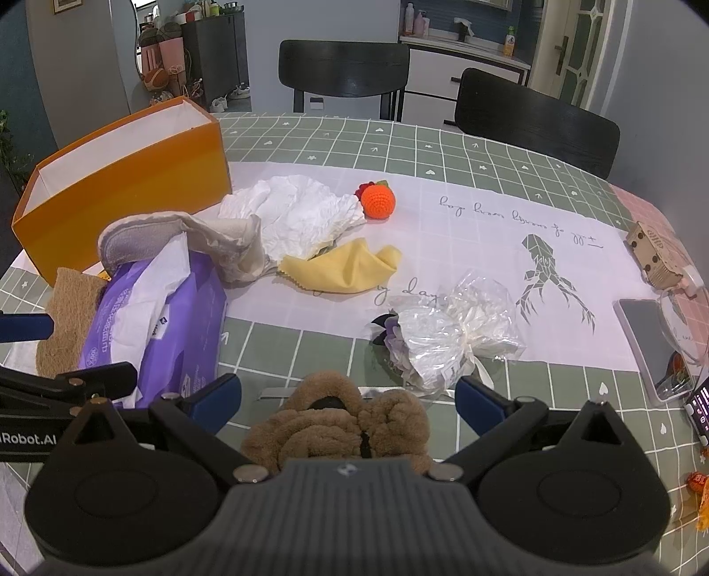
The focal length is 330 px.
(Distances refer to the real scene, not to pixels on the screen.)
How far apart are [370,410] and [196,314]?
140mm

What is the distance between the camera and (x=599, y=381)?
259 millimetres

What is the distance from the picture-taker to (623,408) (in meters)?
0.24

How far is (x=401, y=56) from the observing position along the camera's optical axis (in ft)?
2.68

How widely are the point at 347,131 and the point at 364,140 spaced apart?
5.0cm

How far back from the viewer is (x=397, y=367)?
0.867ft

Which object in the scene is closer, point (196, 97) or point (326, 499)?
point (326, 499)

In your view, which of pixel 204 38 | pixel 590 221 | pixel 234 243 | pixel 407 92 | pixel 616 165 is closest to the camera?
pixel 234 243

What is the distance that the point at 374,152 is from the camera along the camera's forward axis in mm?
520

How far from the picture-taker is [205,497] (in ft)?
0.15

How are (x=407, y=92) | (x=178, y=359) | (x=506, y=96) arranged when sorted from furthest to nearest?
(x=407, y=92) > (x=506, y=96) > (x=178, y=359)

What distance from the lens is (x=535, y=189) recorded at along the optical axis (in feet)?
1.57

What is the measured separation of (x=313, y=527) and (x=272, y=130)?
0.66 m

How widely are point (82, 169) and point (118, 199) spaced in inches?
8.43

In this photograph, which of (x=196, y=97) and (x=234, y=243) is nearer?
(x=234, y=243)

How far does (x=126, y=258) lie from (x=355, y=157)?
38.4 centimetres

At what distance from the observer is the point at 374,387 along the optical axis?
0.861 feet

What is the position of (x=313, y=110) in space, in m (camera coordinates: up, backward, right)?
(1.159, -1.837, -0.222)

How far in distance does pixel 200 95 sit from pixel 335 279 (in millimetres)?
3003

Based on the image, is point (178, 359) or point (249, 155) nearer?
point (178, 359)

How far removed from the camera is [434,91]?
5.382 feet

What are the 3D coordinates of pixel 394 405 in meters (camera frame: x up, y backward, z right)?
(-0.070, -0.203, 0.029)

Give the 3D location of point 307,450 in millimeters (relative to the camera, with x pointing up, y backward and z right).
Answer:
(-89, -177, -24)
